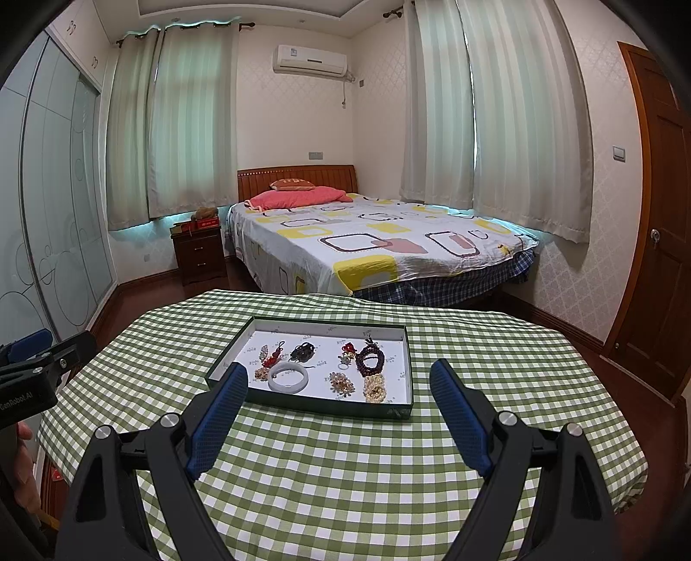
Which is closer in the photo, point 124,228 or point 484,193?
point 484,193

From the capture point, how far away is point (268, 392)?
36.3cm

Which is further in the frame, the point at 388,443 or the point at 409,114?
the point at 409,114

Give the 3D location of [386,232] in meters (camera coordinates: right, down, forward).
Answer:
(0.222, -0.281, 1.141)

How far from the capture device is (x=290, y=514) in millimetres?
221

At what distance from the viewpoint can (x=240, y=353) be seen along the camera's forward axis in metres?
0.50

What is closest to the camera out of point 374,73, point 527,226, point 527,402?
point 527,402

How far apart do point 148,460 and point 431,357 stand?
0.49m

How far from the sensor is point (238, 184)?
2.33 metres

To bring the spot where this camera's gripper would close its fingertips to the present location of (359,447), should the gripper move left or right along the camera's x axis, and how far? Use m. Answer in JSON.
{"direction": "right", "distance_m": 0.029}

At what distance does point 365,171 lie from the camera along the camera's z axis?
2.78 m

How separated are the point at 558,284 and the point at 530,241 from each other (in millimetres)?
345

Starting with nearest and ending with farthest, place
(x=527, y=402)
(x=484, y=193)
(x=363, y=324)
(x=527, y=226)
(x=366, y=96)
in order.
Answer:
(x=527, y=402) → (x=363, y=324) → (x=527, y=226) → (x=484, y=193) → (x=366, y=96)

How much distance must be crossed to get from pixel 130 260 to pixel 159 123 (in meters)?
1.38

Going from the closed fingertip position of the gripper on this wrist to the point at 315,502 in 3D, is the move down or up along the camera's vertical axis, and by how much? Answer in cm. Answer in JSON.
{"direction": "down", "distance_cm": 20.4}

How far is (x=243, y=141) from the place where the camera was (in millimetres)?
2229

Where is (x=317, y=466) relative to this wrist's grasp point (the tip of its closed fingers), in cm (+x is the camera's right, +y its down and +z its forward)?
(-2.5, 18.0, 15.7)

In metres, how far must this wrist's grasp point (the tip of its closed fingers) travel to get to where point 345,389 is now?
0.30

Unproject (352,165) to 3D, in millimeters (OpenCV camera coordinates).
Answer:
(190, -1565, 2900)

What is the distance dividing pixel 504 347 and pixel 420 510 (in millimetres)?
400

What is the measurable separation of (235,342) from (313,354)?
0.516ft

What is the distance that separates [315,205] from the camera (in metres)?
2.25

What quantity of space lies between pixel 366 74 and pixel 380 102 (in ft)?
1.66

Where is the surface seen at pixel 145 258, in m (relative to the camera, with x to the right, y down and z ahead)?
(-1.913, -0.374, 2.131)

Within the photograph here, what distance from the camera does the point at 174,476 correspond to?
49 mm

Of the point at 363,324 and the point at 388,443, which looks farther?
the point at 363,324

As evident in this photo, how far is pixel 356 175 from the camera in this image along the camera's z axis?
293.9cm
